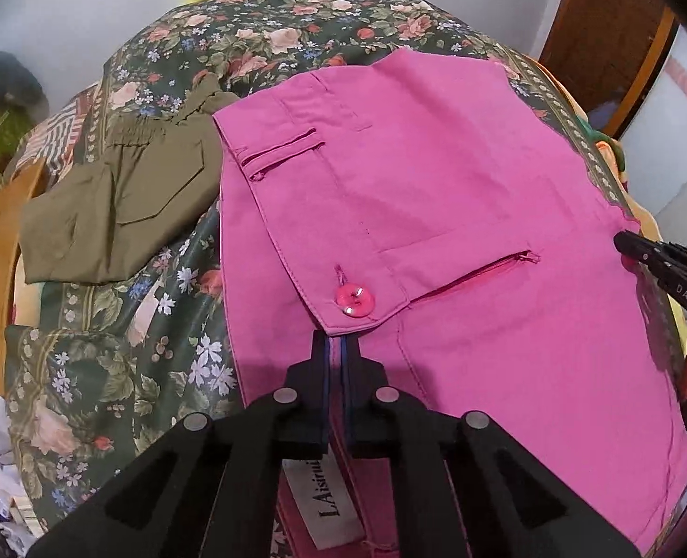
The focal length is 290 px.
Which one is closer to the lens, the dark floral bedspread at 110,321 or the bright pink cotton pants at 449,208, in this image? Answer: The bright pink cotton pants.
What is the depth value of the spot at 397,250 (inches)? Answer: Around 5.4 inches.
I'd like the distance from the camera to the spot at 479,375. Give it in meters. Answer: Around 0.120 meters.
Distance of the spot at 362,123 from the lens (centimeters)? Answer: Around 16.4 centimeters.
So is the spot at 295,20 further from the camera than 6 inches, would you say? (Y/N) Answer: Y.
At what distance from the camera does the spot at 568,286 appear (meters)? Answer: Around 0.144 meters.
